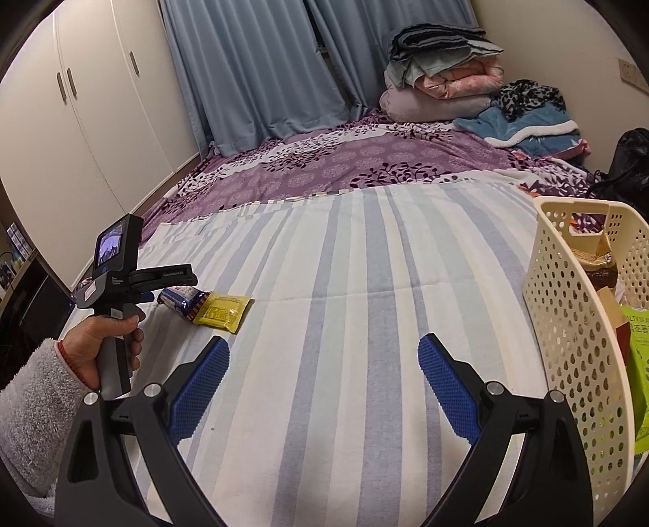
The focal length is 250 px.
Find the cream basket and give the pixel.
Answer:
(568, 324)

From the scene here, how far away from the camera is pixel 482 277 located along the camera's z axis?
23.9 centimetres

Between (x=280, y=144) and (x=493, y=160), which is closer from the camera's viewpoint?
(x=493, y=160)

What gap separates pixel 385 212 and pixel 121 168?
1168 mm

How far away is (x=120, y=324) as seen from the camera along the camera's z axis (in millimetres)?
200

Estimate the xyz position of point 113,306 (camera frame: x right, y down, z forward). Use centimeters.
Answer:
(-23.1, 4.3, 20.0)

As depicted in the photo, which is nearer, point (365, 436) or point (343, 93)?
point (365, 436)

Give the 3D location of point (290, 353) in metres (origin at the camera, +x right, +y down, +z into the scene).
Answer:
(-0.033, 0.086, 0.238)

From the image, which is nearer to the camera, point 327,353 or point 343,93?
point 327,353

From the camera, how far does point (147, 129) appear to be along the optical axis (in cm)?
91.6

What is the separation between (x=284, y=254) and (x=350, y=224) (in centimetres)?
11.7

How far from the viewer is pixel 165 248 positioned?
1.910 ft

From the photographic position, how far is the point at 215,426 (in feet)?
0.610

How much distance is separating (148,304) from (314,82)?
132.8 cm

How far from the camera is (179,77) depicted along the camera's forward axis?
0.996 m

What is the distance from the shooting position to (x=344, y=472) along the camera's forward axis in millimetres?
139

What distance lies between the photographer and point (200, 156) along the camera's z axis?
1327mm

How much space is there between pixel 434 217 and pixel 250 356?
32.2cm

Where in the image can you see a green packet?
(639, 365)
